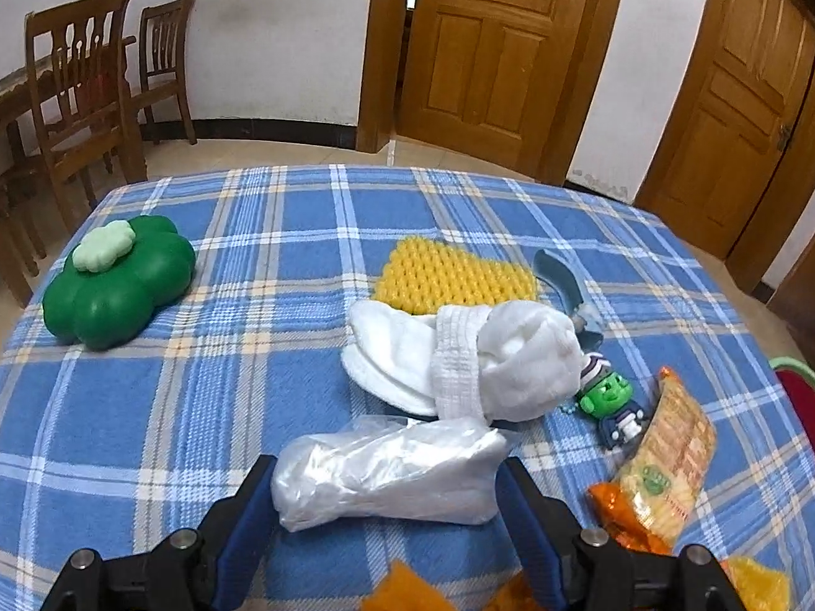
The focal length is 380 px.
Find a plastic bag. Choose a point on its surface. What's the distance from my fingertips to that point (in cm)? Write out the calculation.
Where the fingertips would meet: pixel (393, 462), depth ≈ 13.1 cm
Plastic bag: pixel (383, 466), depth ≈ 10.7 cm
Ahead = object depth − fingertip depth = 10.7 − 13.1 = -2.4 cm
Right of the fingertips ≈ -0.3 cm
Down from the fingertips ≈ -0.5 cm
Straight-line distance = √(ahead² + right² + down²) = √((-2.4)² + (-0.3)² + (-0.5)²) = 2.5 cm
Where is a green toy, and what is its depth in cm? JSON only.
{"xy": [100, 309], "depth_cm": 13.9}
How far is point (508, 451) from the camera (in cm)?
11.4
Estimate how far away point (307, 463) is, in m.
0.103
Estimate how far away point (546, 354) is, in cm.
10.7
